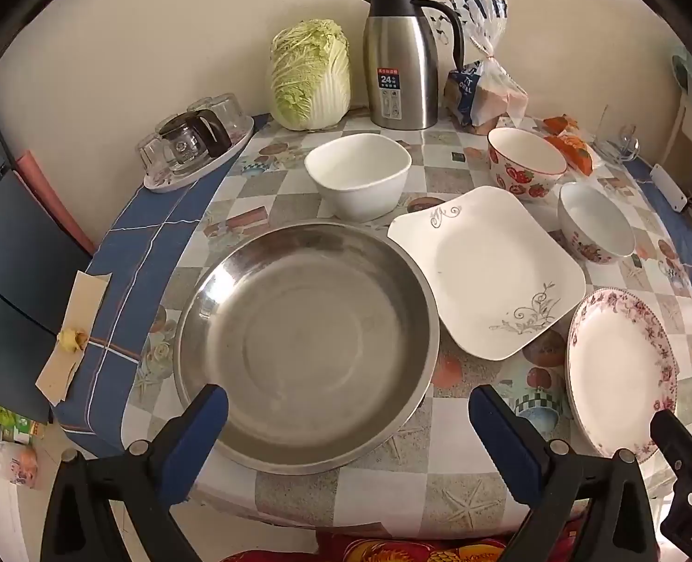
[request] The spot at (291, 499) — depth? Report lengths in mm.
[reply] around 171 mm
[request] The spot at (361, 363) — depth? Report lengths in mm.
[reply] around 231 mm
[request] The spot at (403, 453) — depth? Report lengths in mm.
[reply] around 185 mm
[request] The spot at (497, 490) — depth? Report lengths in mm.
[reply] around 152 mm
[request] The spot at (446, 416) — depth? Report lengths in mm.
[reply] around 196 mm
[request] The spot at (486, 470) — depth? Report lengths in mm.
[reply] around 164 mm
